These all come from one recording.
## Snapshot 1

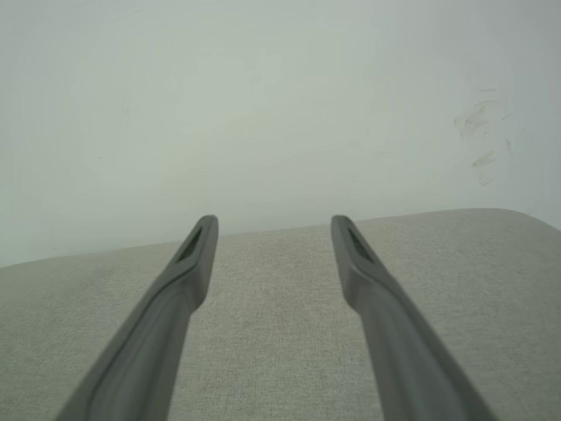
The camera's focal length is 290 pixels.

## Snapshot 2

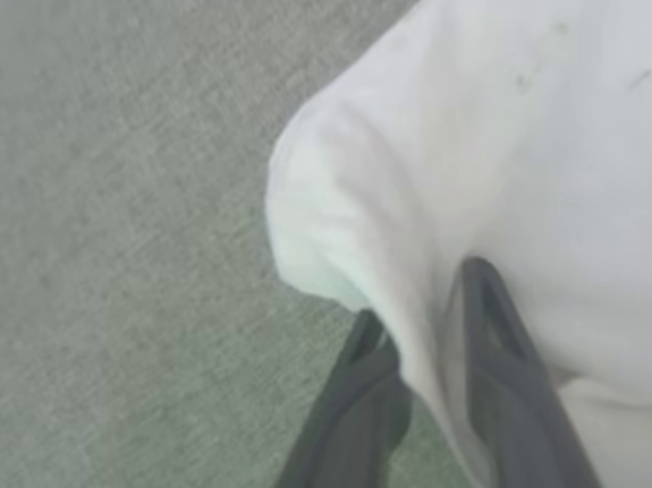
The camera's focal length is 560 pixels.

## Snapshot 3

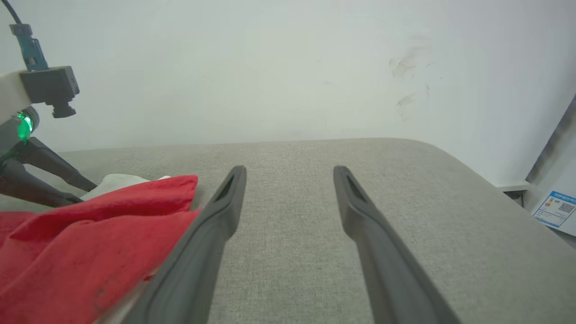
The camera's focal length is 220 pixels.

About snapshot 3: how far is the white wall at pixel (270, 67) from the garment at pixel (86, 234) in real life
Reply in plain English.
As the crow flies, the garment at pixel (86, 234) to the white wall at pixel (270, 67) is 45.7 centimetres.

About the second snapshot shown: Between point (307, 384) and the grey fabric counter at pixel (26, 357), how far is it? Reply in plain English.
The direct distance between the grey fabric counter at pixel (26, 357) and point (307, 384) works out to 7.7 centimetres.

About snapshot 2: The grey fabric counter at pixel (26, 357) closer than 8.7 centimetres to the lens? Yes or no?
no

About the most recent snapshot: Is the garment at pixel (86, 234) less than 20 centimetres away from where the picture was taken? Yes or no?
yes

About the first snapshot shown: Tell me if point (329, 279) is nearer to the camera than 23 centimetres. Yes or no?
no

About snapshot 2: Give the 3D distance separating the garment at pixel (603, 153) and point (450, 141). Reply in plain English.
The distance of the garment at pixel (603, 153) from point (450, 141) is about 2.8 centimetres.

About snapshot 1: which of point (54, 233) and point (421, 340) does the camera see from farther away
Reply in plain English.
Given point (54, 233) and point (421, 340), the farther one from the lens is point (54, 233).

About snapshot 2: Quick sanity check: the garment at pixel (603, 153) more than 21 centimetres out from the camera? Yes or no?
no

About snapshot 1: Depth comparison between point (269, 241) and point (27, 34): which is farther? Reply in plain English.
Between point (269, 241) and point (27, 34), the one lying at greater depth is point (27, 34).

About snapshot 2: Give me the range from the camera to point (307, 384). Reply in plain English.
The camera is separated from point (307, 384) by 11.6 centimetres.

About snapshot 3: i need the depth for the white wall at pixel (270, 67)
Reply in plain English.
The depth at the white wall at pixel (270, 67) is 49.8 centimetres.

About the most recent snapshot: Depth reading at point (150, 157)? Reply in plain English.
Seen from the camera, point (150, 157) lies at a depth of 35.0 centimetres.

